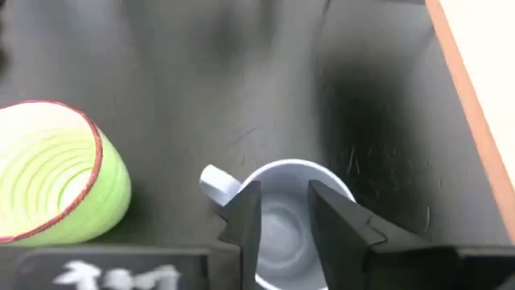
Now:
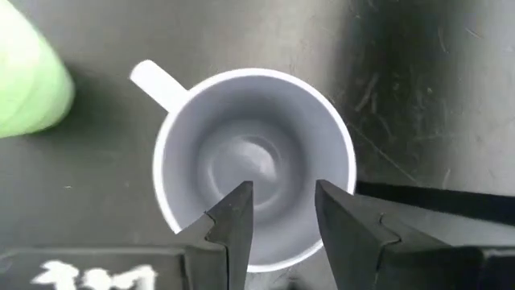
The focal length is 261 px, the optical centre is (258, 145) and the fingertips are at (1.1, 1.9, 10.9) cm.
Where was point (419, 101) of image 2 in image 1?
[389, 159]
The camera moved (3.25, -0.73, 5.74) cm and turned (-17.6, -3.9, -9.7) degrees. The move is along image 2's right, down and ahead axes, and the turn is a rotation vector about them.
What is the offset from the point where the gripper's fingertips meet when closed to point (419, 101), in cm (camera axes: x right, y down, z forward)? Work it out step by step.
Match in image 1: (389, 159)
Lens distortion: small
Without the rotation = (389, 159) rotated by (17.6, 3.9, 9.7) degrees = (417, 102)
Parallax in x = 417 - 419 = -2 px, too small to triangulate
Estimated depth ≈ 21.2 cm
Right of the camera = (x - centre x) × depth / focal length = (419 - 258) × 21.2 / 261 = 13.1 cm
Down from the camera = (y - centre y) × depth / focal length = (101 - 145) × 21.2 / 261 = -3.6 cm
Offset = (right, down, depth) - fingertips = (13.1, -3.6, 21.2) - (1.1, 1.9, 10.9) = (12.0, -5.5, 10.3) cm
Between the fingers? no
